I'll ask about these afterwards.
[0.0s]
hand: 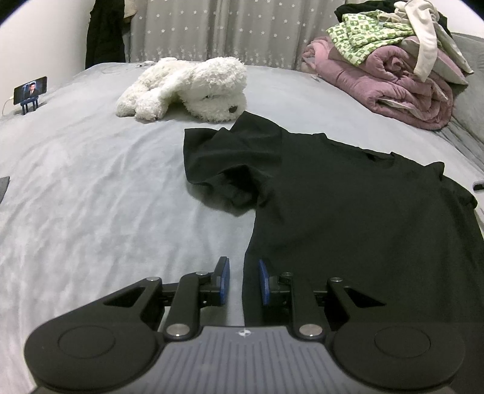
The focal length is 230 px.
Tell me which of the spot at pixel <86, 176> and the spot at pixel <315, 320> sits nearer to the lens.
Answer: That would be the spot at pixel <315, 320>.
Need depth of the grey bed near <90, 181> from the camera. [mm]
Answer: The depth is 222 mm.
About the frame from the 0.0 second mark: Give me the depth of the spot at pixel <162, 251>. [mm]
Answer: The depth is 171 mm.
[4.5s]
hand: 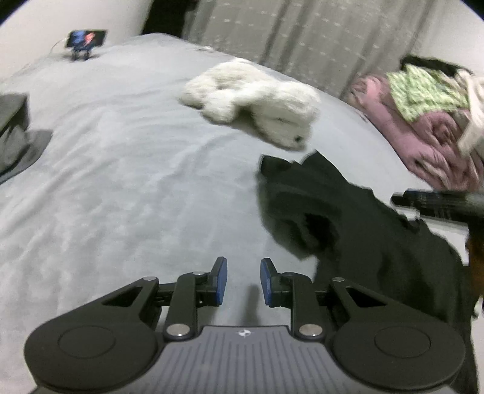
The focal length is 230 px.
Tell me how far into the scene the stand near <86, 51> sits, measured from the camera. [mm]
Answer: It's 509 mm away.
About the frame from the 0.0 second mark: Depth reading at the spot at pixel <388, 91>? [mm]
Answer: Estimated at 658 mm.
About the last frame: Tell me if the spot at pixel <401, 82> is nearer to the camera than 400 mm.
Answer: No
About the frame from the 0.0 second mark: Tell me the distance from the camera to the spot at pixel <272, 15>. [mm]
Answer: Somewhere near 1650 mm.
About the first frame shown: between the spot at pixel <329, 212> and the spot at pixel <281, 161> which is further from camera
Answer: The spot at pixel <281, 161> is further.
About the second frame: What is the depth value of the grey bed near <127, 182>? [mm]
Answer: Approximately 216 mm.
